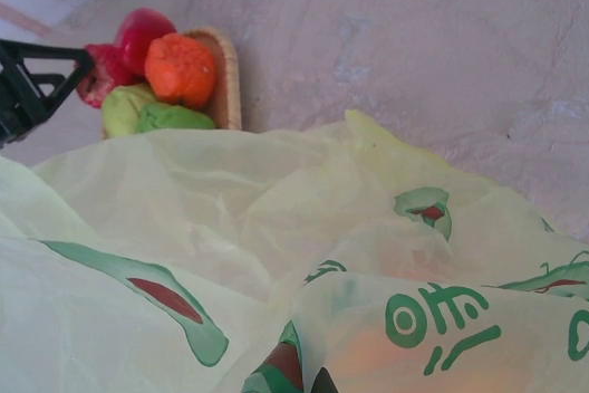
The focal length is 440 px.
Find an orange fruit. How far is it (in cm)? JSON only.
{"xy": [180, 67], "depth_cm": 36.6}
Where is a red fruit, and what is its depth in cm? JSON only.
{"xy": [144, 25], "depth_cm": 38.1}
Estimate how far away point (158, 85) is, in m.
0.372
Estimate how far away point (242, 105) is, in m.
0.407
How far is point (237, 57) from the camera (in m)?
0.416
